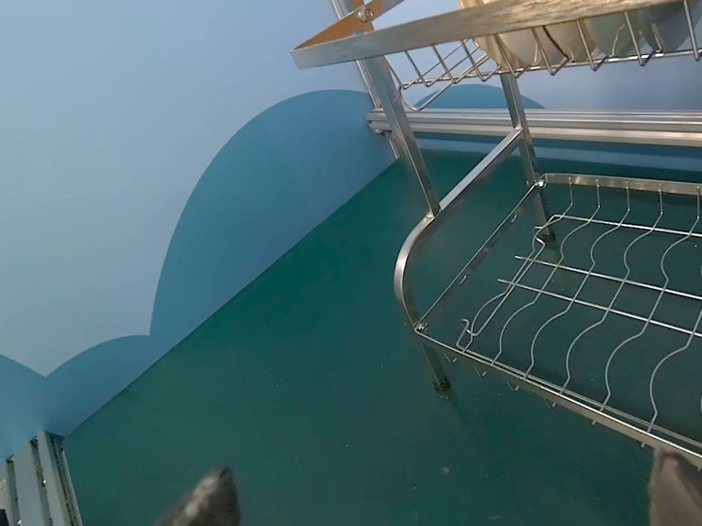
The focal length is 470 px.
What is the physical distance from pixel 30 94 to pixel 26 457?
1.458ft

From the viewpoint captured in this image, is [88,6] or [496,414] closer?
[496,414]

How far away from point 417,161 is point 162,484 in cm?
43.1

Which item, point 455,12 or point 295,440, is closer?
point 455,12

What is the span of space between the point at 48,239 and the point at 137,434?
0.27m

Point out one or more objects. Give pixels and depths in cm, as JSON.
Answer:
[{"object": "dish rack", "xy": [662, 308], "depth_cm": 41.0}]

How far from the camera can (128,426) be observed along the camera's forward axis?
2.234ft

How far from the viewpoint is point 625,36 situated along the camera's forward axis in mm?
188

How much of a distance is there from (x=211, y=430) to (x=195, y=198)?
1.153 feet

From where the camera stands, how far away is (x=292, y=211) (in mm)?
888

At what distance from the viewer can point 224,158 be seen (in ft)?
2.63

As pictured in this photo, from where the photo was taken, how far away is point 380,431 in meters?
0.47

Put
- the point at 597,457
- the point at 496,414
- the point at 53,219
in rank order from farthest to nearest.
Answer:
the point at 53,219, the point at 496,414, the point at 597,457

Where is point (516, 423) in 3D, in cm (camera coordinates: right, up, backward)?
(15.0, -13.2, -40.8)

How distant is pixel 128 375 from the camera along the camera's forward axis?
80.1 centimetres

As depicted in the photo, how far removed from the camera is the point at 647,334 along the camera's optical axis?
1.316 ft

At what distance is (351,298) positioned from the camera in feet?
2.18

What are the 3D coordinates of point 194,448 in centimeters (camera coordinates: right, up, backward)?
(-16.9, -19.3, -58.8)
